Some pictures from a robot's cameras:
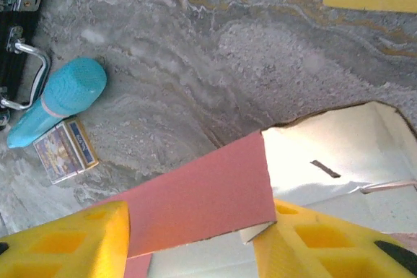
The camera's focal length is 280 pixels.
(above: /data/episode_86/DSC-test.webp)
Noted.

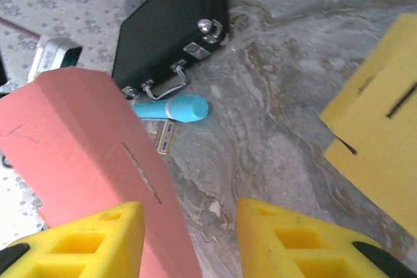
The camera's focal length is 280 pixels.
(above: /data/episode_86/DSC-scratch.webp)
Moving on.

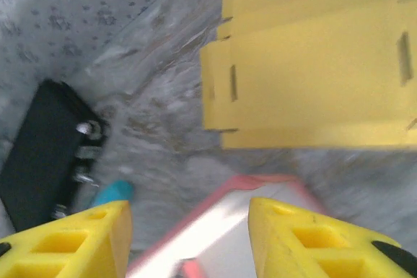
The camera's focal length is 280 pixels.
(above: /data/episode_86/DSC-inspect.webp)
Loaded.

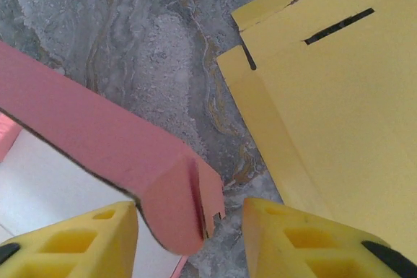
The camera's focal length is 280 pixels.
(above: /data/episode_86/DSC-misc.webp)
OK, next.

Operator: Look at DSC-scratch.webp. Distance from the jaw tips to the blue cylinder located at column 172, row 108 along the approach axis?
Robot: 343 millimetres
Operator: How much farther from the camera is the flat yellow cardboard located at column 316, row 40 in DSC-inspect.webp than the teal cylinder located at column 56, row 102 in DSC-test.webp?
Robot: 78 millimetres
